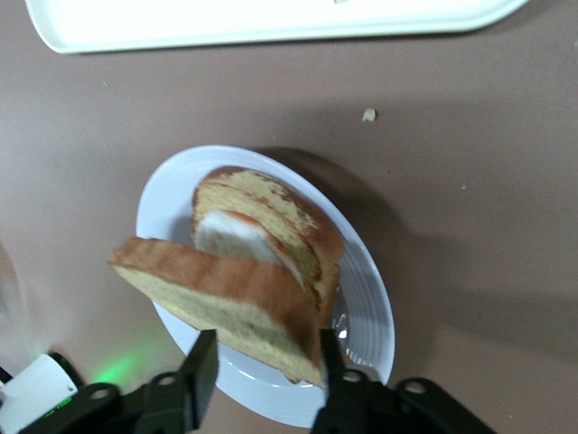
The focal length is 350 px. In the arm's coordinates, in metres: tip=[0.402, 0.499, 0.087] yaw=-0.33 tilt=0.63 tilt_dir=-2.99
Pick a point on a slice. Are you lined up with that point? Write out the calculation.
Slice: pixel (226, 298)
Where the gripper would land if lowered vertically: (267, 345)
Offset right in the picture ≈ -0.008 m
Offset up in the picture ≈ 0.033 m
Picture right, in the arm's axes = (cos(yaw), sin(yaw)) = (cos(-0.33), sin(-0.33)) = (0.946, -0.324)
Picture up, in the arm's axes = (-sin(yaw), cos(yaw)) = (0.324, 0.946)
Move = offset right × picture right + offset up × picture up = -0.008 × (0.946, -0.324) + 0.033 × (0.324, 0.946) = (0.003, 0.034) m
Goal = tip + move = (0.402, 0.499) + (0.003, 0.034) = (0.405, 0.533) m
Length of the move = √(0.003² + 0.034²) = 0.034 m
Lined up (within 0.02 m)? 0.034 ≥ 0.02, so no
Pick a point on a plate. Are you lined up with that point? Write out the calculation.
Plate: pixel (370, 298)
Where the gripper would land if lowered vertically: (267, 345)
Offset right in the picture ≈ 0.030 m
Offset up in the picture ≈ 0.003 m
Picture right, in the arm's axes = (cos(yaw), sin(yaw)) = (cos(-0.33), sin(-0.33)) = (0.946, -0.324)
Picture up, in the arm's axes = (-sin(yaw), cos(yaw)) = (0.324, 0.946)
Move = offset right × picture right + offset up × picture up = 0.030 × (0.946, -0.324) + 0.003 × (0.324, 0.946) = (0.029, -0.007) m
Goal = tip + move = (0.402, 0.499) + (0.029, -0.007) = (0.431, 0.492) m
Length of the move = √(0.029² + (-0.007)²) = 0.030 m
Lined up (within 0.02 m)? 0.030 ≥ 0.02, so no
